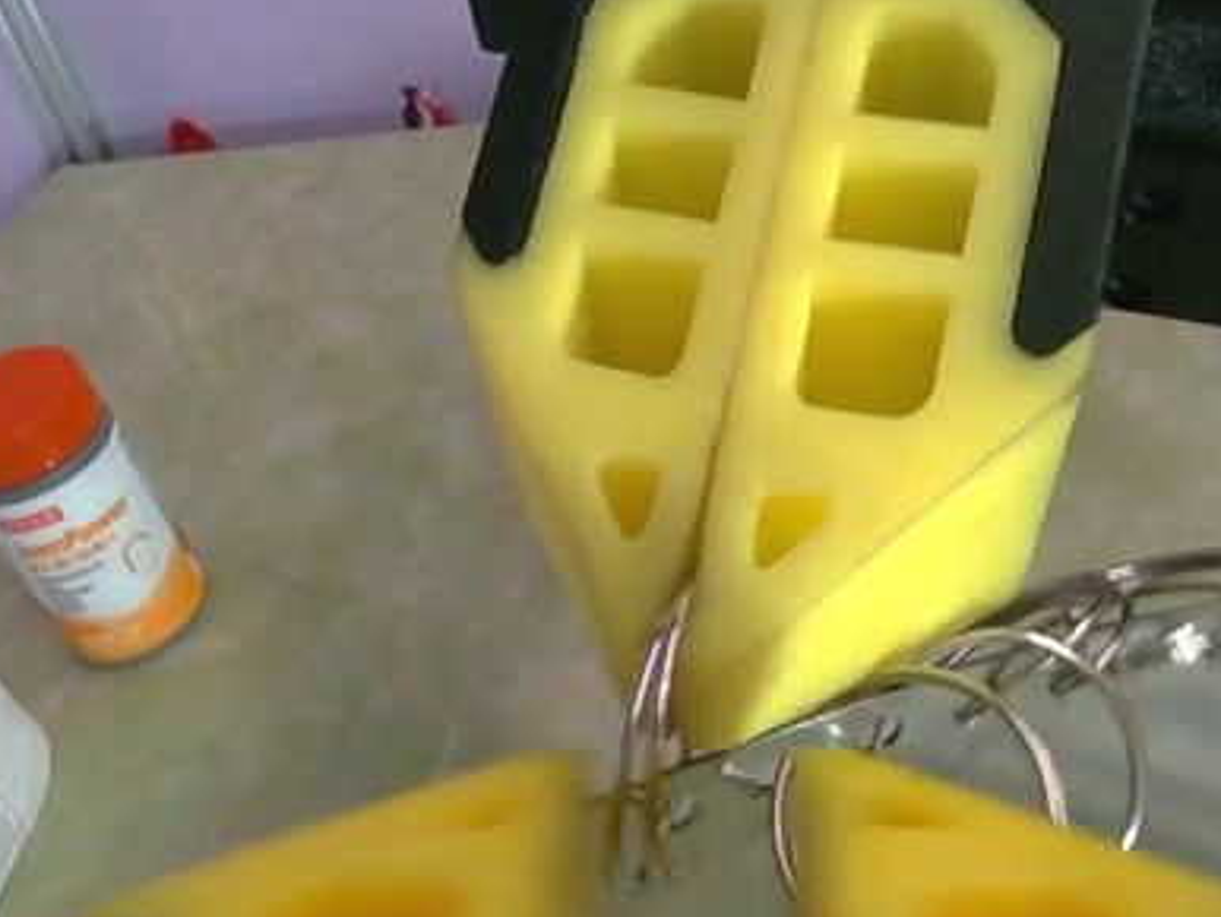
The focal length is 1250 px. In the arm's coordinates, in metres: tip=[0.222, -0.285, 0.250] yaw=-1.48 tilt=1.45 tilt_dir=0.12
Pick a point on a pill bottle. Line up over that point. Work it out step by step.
Pill bottle: at (20, 431)
Where the gripper would land: (685, 732)
Gap right in the image: about -0.236 m
Gap up in the image: about 0.227 m
Image right, in the arm's axes = (cos(yaw), sin(yaw)) = (cos(-1.48), sin(-1.48)) = (0.091, -0.996)
Image up, in the arm's axes = (-sin(yaw), cos(yaw)) = (0.996, 0.091)
Move = gap right * image right + gap up * image up = -0.236 * (0.091, -0.996) + 0.227 * (0.996, 0.091) = (0.205, 0.256) m
Goal = tip + move = (0.222, -0.285) + (0.205, 0.256) = (0.427, -0.029) m
Length of the move = sqrt(0.205^2 + 0.256^2) = 0.328 m
Lined up to begin with (within 0.02 m)? 0.328 >= 0.02, so no
